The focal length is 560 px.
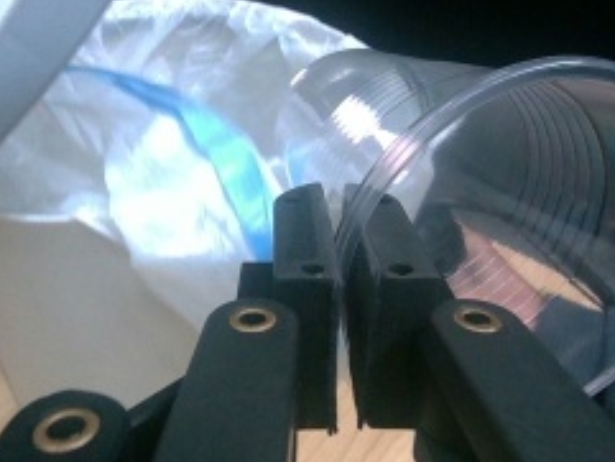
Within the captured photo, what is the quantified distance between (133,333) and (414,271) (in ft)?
0.481

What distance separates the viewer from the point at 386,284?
80 millimetres

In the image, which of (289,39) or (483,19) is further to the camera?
(483,19)

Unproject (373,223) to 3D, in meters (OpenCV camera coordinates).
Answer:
(0.011, -0.001, 0.097)

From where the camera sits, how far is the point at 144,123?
177 mm

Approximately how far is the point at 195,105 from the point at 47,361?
115mm

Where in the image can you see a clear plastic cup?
(529,202)

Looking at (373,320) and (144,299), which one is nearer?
(373,320)

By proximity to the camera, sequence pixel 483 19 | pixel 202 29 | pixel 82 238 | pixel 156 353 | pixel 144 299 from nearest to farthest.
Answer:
pixel 82 238 → pixel 144 299 → pixel 156 353 → pixel 202 29 → pixel 483 19

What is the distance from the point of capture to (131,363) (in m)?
0.213

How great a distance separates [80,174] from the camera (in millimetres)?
169

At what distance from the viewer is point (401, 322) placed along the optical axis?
3.22 inches

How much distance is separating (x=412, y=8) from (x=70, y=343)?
1.260 m

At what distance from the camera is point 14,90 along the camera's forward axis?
118mm

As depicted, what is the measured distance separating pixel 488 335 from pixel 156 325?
0.153 metres

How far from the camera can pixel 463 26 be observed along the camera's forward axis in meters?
1.246

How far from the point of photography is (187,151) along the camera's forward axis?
173 mm

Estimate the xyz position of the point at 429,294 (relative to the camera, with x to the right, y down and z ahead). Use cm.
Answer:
(1.7, 0.9, 8.1)
